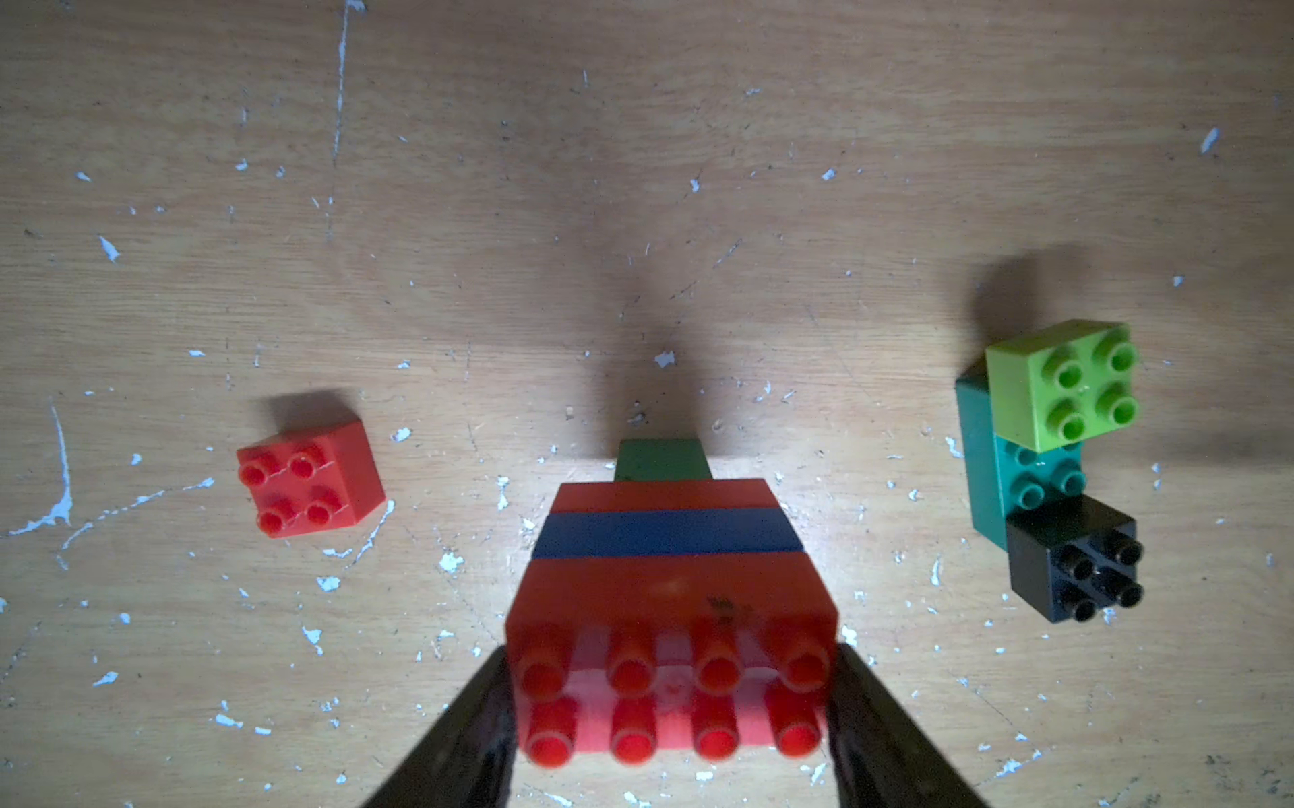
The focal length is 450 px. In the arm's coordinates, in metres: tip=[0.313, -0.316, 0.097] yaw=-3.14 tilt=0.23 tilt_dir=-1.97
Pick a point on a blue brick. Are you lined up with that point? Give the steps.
Blue brick: at (734, 528)
Spot straight below the gripper: (662, 666)
Offset right in the image ~ 0.019 m
Offset up in the image ~ 0.020 m
Image right, in the arm's axes = (cos(yaw), sin(yaw)) = (cos(-3.14), sin(-3.14)) = (-1.000, -0.002)
Image up, in the arm's axes = (-sin(yaw), cos(yaw)) = (0.002, -1.000)
Move = offset right * image right + offset up * image up = 0.019 * (-1.000, -0.002) + 0.020 * (0.002, -1.000) = (-0.019, -0.020) m
Target = tip + move = (0.313, -0.316) + (-0.019, -0.020) = (0.294, -0.336) m
Length of the move = sqrt((-0.019)**2 + (-0.020)**2) = 0.028 m
Lined up (within 0.02 m)? 0.028 >= 0.02, so no
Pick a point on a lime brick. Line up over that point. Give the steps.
Lime brick: at (1058, 372)
Spot straight below the gripper: (662, 666)
Offset right in the image ~ 0.124 m
Offset up in the image ~ 0.049 m
Image right, in the arm's axes = (cos(yaw), sin(yaw)) = (cos(-3.14), sin(-3.14)) = (-1.000, -0.002)
Image up, in the arm's axes = (-sin(yaw), cos(yaw)) = (0.002, -1.000)
Move = offset right * image right + offset up * image up = 0.124 * (-1.000, -0.002) + 0.049 * (0.002, -1.000) = (-0.124, -0.049) m
Target = tip + move = (0.313, -0.316) + (-0.124, -0.049) = (0.189, -0.365) m
Length of the move = sqrt((-0.124)**2 + (-0.049)**2) = 0.133 m
Lined up before the move (within 0.02 m)? 0.133 >= 0.02, so no
